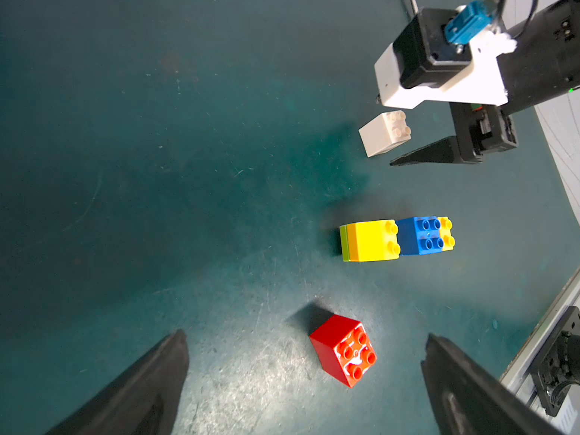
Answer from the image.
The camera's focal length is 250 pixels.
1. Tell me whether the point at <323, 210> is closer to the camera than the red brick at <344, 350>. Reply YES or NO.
NO
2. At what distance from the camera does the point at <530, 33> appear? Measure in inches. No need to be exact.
about 6 in
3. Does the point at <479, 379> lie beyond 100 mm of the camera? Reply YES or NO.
NO
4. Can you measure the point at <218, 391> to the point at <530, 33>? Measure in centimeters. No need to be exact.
about 32 cm
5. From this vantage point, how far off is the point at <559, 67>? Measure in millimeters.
about 146 mm
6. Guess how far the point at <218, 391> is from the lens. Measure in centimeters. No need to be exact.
about 18 cm
